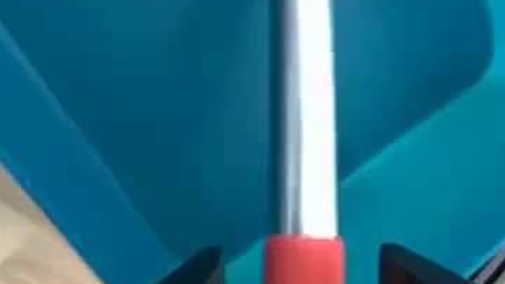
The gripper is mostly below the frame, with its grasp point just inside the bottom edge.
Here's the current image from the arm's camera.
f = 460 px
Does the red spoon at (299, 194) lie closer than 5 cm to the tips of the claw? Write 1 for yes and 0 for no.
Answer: 1
